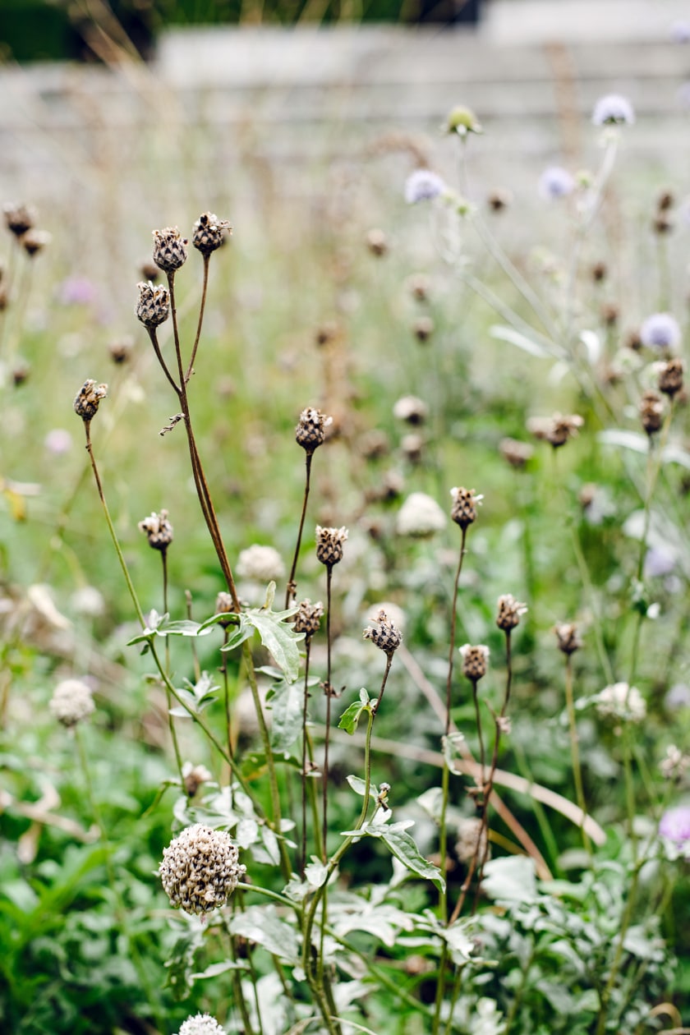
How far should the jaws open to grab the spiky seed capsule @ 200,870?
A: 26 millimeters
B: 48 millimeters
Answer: A: 26 millimeters
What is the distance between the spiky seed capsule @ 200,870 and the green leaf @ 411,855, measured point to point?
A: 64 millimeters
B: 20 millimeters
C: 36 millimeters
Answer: A: 64 millimeters
